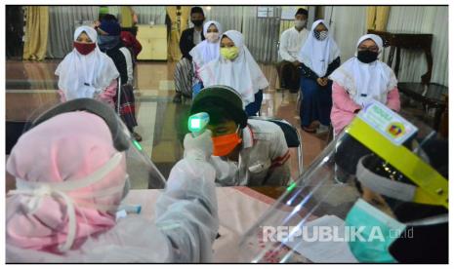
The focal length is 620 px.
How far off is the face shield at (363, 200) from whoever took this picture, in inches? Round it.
About 36 in.
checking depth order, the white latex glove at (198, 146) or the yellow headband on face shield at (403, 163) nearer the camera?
The yellow headband on face shield.
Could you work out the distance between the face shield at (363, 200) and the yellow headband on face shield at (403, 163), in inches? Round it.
About 4 in.
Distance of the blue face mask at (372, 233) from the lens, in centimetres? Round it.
About 91 cm.
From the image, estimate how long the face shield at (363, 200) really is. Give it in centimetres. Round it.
About 33 cm.
